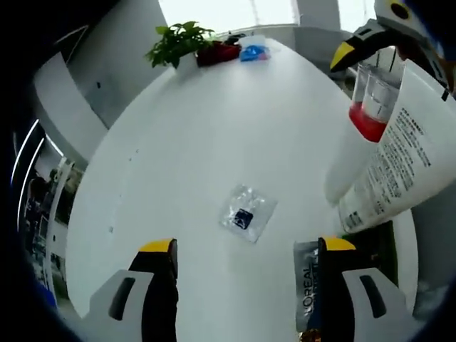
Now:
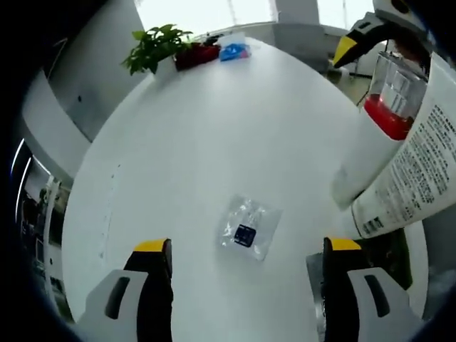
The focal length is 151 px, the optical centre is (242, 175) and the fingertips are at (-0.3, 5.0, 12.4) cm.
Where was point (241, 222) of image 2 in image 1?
[241, 206]
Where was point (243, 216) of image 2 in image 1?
[244, 202]
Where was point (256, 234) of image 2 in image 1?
[253, 219]
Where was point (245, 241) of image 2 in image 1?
[242, 224]
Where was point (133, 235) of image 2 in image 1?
[141, 219]
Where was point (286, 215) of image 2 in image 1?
[281, 206]
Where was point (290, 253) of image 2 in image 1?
[280, 238]
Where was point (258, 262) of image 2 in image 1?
[251, 243]
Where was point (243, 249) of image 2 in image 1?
[240, 230]
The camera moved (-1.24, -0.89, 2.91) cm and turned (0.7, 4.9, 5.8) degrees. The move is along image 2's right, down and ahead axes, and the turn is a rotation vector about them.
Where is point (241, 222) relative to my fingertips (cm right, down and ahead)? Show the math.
In image 1: (241, 206)
Lens distortion: too large to triangulate
Depth ≈ 17.2 cm
Right of the camera = (x - centre x) · depth / focal length = (241 - 242) · 17.2 / 151 = -0.1 cm
Down from the camera = (y - centre y) · depth / focal length = (222 - 175) · 17.2 / 151 = 5.4 cm
From the fingertips = (right, down, depth) - fingertips = (-0.1, 5.4, 17.2) - (-0.3, 5.0, 12.4) = (0.2, 0.4, 4.8) cm
Between the fingers? no
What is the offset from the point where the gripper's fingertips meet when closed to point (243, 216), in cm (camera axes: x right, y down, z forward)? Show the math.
In image 1: (244, 202)
Lens distortion: small
With the camera's turn undone = (244, 202) rotated by (-0.7, -4.9, -5.8) degrees = (234, 204)
Parallax in y = 204 - 216 = -12 px
Pixels from centre = 204 - 175 = 29 px
Depth = (focal length · move down - pixels from centre · move ahead) / parallax = (151 · (-0.89) - 29 · 2.91) / (-12) = (-134.39 - 84.39) / (-12) = -218.78 / (-12) = 18.2 cm
Right of the camera = (x - centre x) · depth / focal length = (243 - 242) · 18.2 / 151 = 0.1 cm
Down from the camera = (y - centre y) · depth / focal length = (216 - 175) · 18.2 / 151 = 4.9 cm
From the fingertips = (right, down, depth) - fingertips = (0.1, 4.9, 18.2) - (-0.3, 5.0, 12.4) = (0.4, -0.1, 5.8) cm
Between the fingers? no
